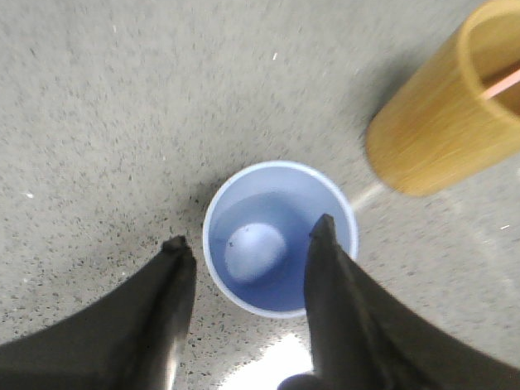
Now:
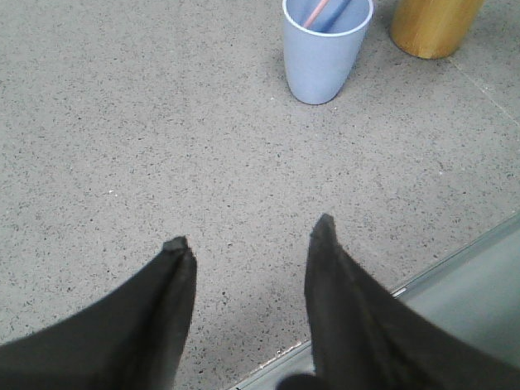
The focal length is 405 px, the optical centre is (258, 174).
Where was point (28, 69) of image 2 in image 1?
out of view
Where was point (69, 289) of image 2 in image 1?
out of view
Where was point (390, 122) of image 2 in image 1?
hidden
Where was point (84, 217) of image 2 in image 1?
out of view
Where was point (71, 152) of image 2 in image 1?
out of view
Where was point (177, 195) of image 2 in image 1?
out of view
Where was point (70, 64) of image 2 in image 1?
out of view
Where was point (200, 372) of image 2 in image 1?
out of view
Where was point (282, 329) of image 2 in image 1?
out of view
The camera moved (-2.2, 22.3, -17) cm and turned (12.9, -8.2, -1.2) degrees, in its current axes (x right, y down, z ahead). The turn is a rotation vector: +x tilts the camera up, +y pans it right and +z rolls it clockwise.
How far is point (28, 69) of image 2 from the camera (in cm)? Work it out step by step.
In image 1: out of view, so can't triangulate
Depth ≈ 46.7 cm
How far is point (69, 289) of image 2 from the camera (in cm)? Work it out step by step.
In image 1: out of view, so can't triangulate
Depth ≈ 34.1 cm
